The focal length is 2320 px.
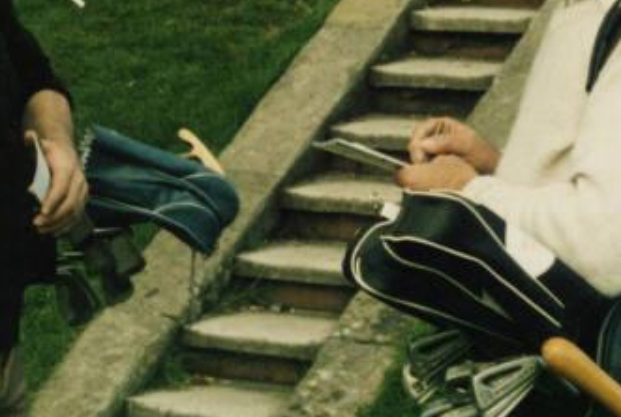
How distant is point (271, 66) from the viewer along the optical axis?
9162 millimetres

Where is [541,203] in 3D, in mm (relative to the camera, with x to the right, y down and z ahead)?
(303, -6, 3044)

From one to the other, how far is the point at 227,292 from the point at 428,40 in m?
1.76

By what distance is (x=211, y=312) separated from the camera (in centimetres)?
791

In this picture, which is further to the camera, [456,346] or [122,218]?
[122,218]

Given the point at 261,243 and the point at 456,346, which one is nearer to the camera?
the point at 456,346

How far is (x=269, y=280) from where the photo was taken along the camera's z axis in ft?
26.3

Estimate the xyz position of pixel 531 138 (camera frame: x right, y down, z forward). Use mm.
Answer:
(314, -100, 3288)

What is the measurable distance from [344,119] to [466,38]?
776 millimetres

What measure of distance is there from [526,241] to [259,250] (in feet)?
16.9

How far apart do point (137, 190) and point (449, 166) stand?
1.00m

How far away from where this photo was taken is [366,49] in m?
9.00

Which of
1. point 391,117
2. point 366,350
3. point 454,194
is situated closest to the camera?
point 454,194

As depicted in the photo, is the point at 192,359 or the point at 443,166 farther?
the point at 192,359

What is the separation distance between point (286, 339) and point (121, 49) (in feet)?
7.95

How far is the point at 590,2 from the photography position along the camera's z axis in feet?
10.7

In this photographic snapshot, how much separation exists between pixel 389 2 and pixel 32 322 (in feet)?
7.39

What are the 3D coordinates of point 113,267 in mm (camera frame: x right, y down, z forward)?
(-347, 104, 4108)

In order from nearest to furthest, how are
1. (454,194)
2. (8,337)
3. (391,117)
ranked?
1. (454,194)
2. (8,337)
3. (391,117)

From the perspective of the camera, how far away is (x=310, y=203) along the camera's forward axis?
8.24 metres

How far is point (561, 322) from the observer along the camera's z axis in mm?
3028

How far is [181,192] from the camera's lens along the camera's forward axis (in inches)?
161

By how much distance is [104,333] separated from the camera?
7.66 m
